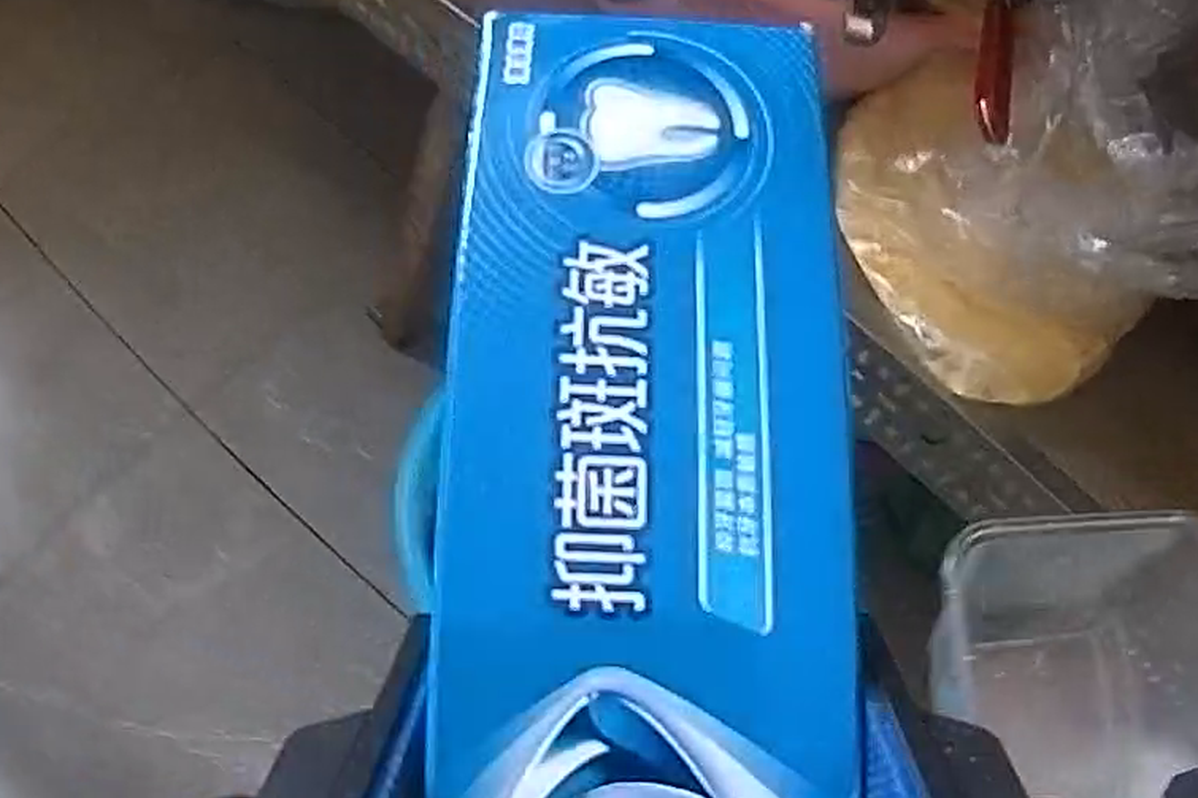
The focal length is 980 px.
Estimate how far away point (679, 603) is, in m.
0.10
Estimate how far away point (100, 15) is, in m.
0.83
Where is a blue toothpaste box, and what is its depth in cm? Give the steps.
Position in the image: (640, 778)
Endpoints: (429, 709), (857, 709)
Size in the image = 857 - 429 = 428 px
Physical size ~ 4.4 cm
Distance = focal length * physical size / size in the image = 980 * 4.4 / 428 = 10.1 cm
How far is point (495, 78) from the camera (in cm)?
12.0
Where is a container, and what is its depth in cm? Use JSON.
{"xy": [1098, 641], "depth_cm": 29.9}
